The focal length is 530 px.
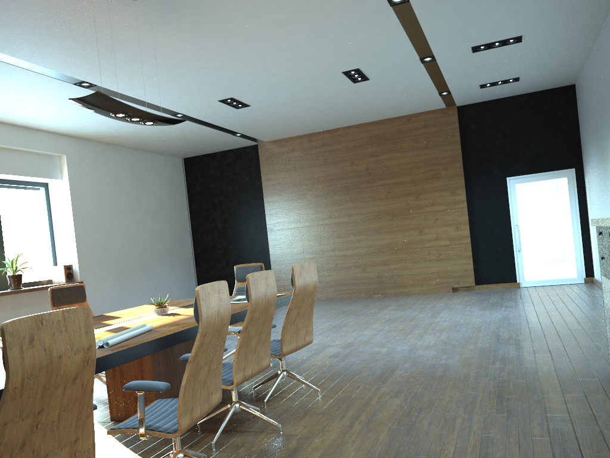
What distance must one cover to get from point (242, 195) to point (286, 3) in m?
7.31

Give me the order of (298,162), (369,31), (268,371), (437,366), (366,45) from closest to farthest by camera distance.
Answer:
(437,366) → (268,371) → (369,31) → (366,45) → (298,162)

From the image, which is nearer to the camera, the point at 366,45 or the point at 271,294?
the point at 271,294

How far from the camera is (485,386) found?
4.19 metres

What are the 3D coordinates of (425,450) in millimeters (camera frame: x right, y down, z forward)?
(703, 1153, 3089)

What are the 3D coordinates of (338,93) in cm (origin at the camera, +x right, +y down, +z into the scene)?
(56, -265, 879)

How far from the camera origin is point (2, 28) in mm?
5205

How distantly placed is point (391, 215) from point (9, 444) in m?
9.76

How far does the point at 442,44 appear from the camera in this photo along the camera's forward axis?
698cm

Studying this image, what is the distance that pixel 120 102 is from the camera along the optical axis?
4.23m

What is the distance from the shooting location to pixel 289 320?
14.1 feet

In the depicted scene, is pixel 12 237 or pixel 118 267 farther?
pixel 118 267

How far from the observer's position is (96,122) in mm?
8944

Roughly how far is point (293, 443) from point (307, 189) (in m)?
8.73

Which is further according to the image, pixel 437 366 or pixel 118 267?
pixel 118 267

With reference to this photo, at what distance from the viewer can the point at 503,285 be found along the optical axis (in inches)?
410

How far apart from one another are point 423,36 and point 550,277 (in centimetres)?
574

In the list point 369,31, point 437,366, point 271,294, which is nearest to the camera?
point 271,294

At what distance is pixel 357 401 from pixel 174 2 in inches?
159

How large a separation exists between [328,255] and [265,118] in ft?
10.9

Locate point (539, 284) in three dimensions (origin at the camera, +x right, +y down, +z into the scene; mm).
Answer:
(4538, 595, 10217)

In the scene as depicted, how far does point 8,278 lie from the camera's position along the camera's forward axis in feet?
27.5

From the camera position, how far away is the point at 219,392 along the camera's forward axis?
3.10 metres
